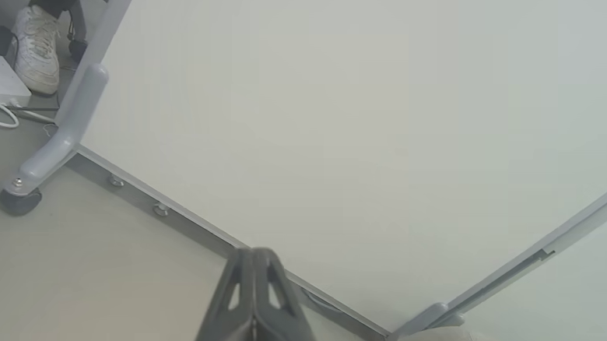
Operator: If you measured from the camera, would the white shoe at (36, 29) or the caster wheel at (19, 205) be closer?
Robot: The caster wheel.
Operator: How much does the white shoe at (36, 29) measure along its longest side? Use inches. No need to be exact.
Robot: 8 in.
